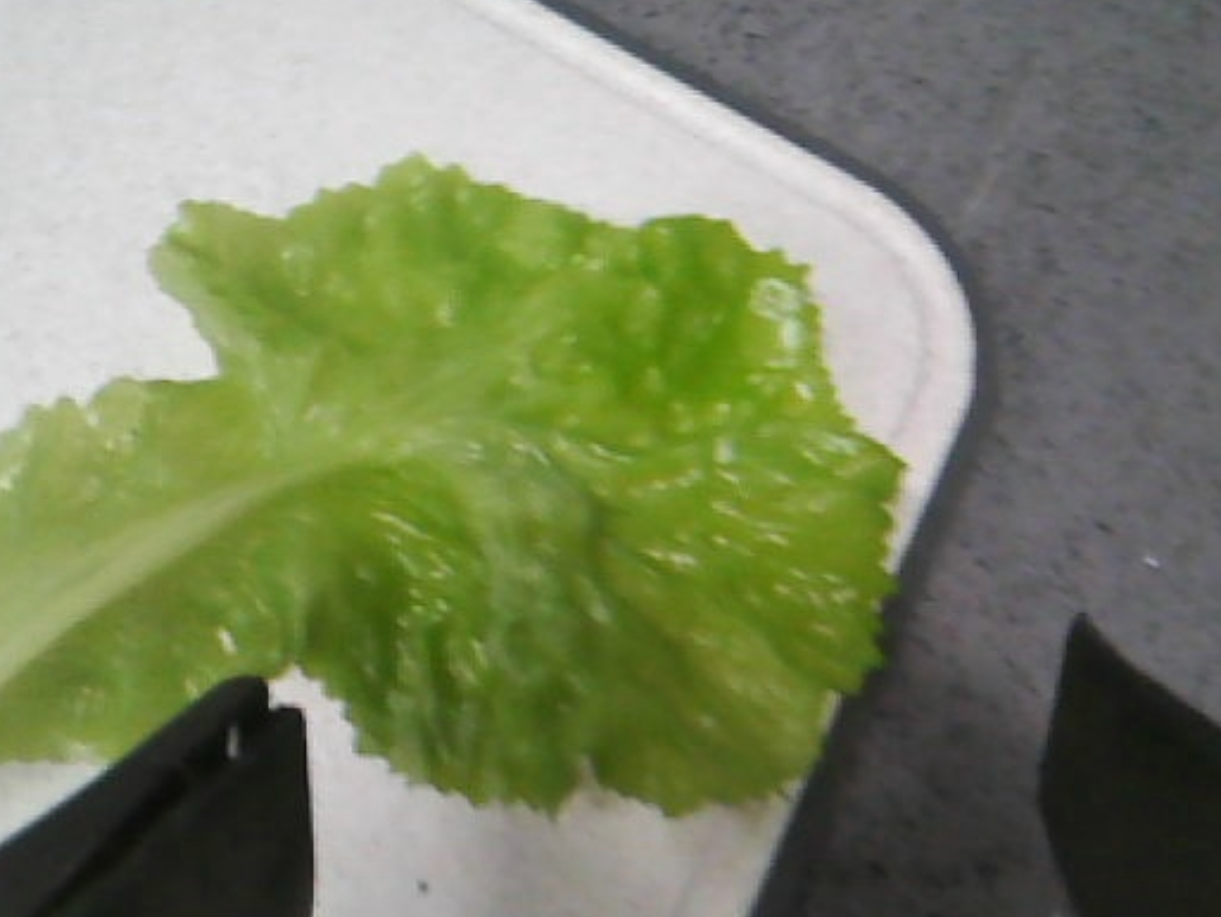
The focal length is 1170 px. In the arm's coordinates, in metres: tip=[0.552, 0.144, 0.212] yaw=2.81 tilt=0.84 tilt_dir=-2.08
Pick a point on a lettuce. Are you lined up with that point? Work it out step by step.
Lettuce: at (521, 471)
Where the gripper would land if lowered vertically: (585, 854)
Offset right in the image: about -0.014 m
Offset up in the image: about 0.052 m
Image right, in the arm's axes = (cos(yaw), sin(yaw)) = (cos(2.81), sin(2.81)) = (-0.946, 0.326)
Image up, in the arm's axes = (-sin(yaw), cos(yaw)) = (-0.326, -0.946)
Move = offset right * image right + offset up * image up = -0.014 * (-0.946, 0.326) + 0.052 * (-0.326, -0.946) = (-0.004, -0.054) m
Target = tip + move = (0.552, 0.144) + (-0.004, -0.054) = (0.548, 0.090) m
Distance to move = sqrt((-0.004)^2 + (-0.054)^2) = 0.054 m
Lined up (within 0.02 m)? 0.054 >= 0.02, so no
